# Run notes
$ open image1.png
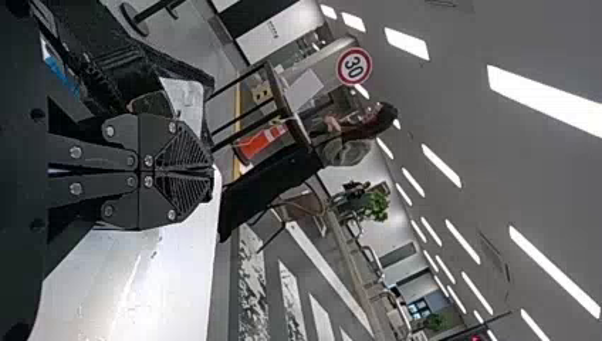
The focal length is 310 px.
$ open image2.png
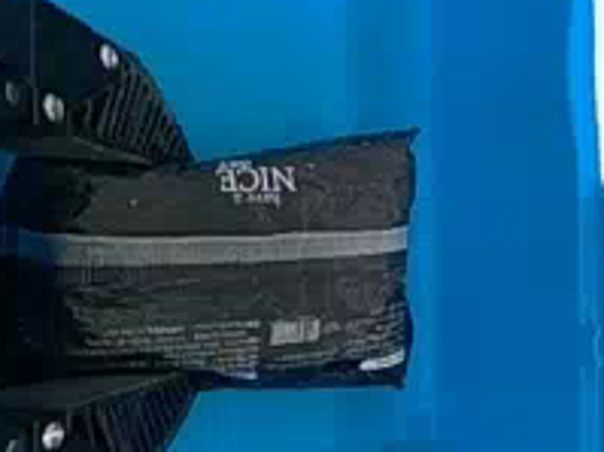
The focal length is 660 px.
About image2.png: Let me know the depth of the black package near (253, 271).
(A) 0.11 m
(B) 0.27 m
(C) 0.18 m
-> C
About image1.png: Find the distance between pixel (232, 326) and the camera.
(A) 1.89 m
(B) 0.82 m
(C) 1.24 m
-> A
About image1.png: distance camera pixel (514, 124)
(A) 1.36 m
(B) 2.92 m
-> B
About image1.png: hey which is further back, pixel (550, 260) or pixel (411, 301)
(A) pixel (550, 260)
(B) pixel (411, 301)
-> B
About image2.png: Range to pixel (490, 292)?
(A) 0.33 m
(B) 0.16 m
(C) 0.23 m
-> C
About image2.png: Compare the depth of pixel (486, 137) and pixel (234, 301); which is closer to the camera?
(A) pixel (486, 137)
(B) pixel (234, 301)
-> B
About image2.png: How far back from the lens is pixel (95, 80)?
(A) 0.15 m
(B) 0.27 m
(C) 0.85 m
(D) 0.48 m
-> A
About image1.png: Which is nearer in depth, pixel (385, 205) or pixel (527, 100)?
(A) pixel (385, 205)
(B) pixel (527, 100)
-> B
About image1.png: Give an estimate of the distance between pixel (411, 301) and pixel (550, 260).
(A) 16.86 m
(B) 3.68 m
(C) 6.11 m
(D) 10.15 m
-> B
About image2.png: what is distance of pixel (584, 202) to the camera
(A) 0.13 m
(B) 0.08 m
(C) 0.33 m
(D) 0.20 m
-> D
